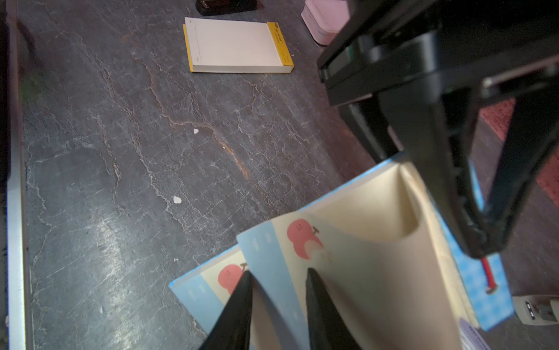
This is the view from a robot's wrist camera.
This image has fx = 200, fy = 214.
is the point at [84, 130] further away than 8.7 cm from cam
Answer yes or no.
Yes

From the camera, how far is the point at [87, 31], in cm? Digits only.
25.0

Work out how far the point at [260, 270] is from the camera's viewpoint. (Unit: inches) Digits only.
3.5

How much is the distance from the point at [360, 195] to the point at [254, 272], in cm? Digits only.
5.8

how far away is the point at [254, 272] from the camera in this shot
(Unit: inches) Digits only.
3.6

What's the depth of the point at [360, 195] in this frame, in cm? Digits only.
8.6

